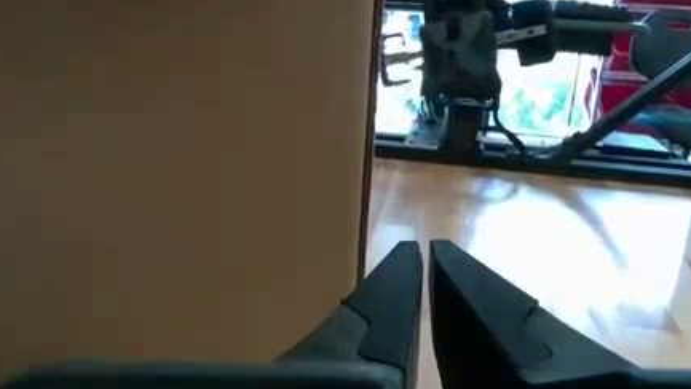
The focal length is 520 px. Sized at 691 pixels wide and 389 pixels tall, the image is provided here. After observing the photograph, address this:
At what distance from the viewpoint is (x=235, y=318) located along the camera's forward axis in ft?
0.64

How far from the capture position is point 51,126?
6.68 inches

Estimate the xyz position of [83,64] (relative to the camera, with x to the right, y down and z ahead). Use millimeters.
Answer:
(-80, -40, 162)

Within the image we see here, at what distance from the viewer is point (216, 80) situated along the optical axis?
16.2cm

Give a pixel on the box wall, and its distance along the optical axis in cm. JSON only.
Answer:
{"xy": [102, 123], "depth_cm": 16.9}

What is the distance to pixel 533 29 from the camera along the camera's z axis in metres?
0.51

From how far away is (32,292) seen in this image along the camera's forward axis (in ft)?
0.64

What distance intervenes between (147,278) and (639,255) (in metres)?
0.44

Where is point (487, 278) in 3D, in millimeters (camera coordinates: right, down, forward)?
(23, 13, 82)

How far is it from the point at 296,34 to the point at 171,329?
117mm

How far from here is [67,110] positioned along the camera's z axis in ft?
0.55

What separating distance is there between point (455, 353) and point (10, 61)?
0.523ft

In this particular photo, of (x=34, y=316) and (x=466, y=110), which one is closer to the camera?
(x=34, y=316)

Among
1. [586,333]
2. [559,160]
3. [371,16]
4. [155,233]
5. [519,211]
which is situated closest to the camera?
[371,16]

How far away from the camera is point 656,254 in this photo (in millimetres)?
465

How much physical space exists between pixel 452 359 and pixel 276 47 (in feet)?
0.36

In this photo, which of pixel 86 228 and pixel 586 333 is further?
pixel 586 333

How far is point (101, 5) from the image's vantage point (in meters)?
0.15
